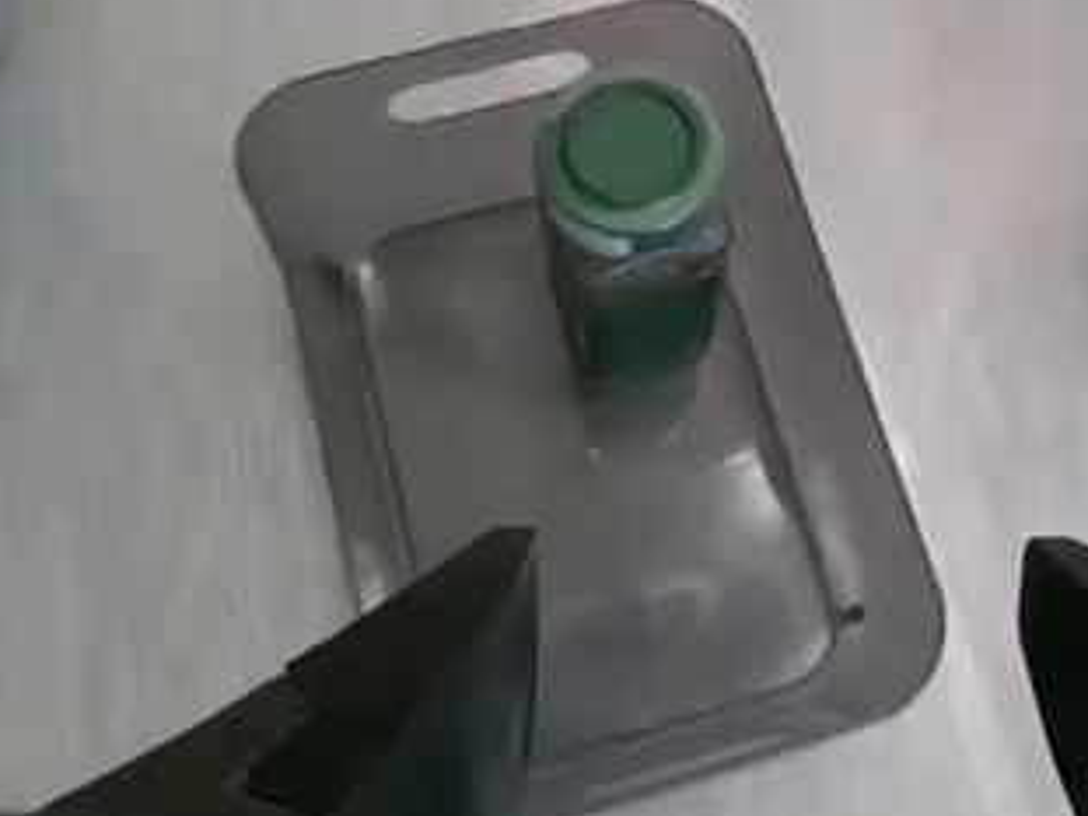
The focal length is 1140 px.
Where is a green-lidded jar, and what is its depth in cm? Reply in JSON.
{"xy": [634, 134], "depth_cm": 26.5}
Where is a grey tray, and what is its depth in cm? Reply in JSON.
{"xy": [732, 576], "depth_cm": 34.6}
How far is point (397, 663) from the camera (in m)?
0.077
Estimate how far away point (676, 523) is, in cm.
35.1
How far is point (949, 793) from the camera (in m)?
0.331
